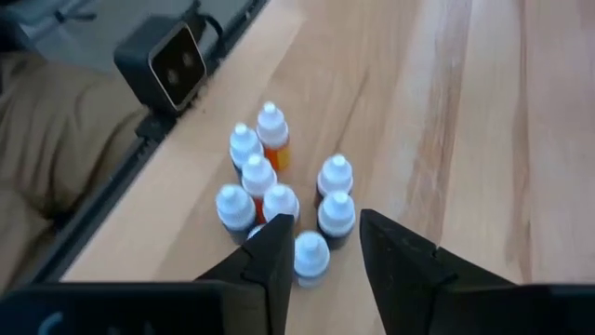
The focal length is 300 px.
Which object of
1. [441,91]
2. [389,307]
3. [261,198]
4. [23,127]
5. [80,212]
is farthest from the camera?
[23,127]

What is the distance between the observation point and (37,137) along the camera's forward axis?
1.541 ft

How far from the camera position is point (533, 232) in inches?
6.70

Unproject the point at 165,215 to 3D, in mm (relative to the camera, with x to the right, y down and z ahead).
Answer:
(-78, 27, 176)

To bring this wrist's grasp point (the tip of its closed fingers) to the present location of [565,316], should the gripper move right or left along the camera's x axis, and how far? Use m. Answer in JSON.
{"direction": "right", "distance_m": 0.022}

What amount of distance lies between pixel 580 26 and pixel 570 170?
167 millimetres

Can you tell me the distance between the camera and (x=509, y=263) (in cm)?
16.1

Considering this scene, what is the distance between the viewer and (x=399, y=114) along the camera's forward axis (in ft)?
0.704

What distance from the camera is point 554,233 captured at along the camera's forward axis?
0.170 meters

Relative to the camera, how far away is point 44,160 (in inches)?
18.31

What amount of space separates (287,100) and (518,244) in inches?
6.64

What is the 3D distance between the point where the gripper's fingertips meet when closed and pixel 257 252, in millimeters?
43

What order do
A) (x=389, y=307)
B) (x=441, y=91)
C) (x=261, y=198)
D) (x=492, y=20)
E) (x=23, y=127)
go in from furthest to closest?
(x=23, y=127) > (x=492, y=20) > (x=441, y=91) > (x=261, y=198) > (x=389, y=307)

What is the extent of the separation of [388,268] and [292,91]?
0.562 feet

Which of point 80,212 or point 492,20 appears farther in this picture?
point 492,20

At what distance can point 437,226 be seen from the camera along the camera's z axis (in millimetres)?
172

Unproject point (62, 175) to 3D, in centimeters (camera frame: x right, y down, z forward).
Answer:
(-37.5, 0.9, 47.6)

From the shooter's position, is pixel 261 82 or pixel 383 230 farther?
pixel 261 82

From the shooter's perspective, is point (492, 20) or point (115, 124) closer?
point (492, 20)

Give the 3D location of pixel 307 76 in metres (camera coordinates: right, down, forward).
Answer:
(0.007, -0.072, 0.235)

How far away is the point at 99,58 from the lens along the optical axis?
1.432 meters

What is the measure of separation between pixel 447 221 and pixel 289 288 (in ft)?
0.400

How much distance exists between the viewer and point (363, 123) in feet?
0.693

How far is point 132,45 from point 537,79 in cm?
28.9

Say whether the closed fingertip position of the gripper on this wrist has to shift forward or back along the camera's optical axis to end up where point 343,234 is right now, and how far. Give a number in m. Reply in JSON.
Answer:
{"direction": "forward", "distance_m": 0.036}

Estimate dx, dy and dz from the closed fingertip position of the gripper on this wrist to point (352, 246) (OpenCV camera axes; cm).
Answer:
(1.9, 2.3, 5.7)

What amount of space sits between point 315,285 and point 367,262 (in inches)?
2.50
